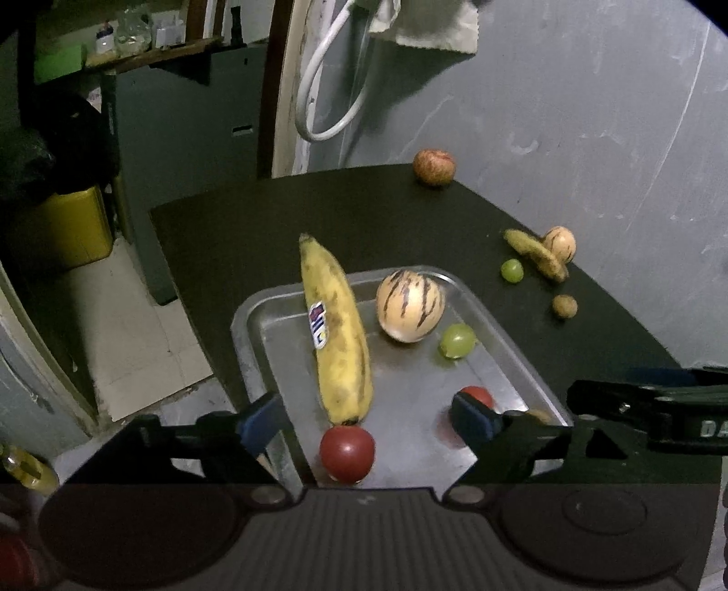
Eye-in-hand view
Q: Making a collage where they overlap and the real depth order is kept, which of the apple or the striped melon goes in front?
[A] the apple [B] the striped melon
A: [B]
Q: Which would be less likely to stick out past the edges of a small coaster if placed on it, the green grape located at (457,341) or the apple?
[A] the green grape [B] the apple
A: [A]
